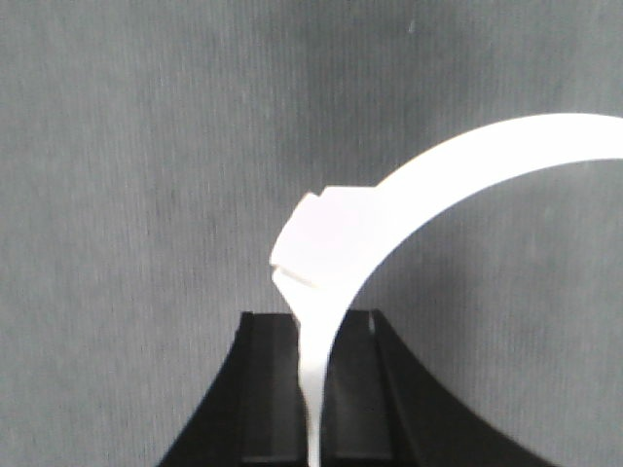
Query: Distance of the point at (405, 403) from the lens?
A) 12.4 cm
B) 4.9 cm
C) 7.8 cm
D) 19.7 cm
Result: C
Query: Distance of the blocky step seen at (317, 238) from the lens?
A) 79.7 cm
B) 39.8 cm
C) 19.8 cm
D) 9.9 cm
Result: D
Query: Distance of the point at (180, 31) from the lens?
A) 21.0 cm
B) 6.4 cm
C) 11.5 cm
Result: A
